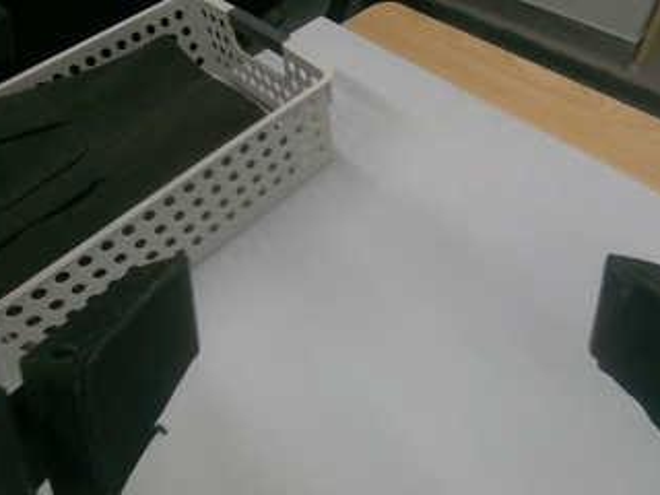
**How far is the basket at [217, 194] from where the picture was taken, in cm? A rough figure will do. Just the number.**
31

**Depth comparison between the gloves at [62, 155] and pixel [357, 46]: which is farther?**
pixel [357, 46]

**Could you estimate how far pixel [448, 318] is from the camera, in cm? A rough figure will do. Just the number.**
29

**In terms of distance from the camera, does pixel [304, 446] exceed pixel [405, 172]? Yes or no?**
No.

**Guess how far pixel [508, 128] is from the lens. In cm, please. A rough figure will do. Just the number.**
37

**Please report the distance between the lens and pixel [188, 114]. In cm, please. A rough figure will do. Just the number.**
34

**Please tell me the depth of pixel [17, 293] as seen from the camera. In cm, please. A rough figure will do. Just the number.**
24

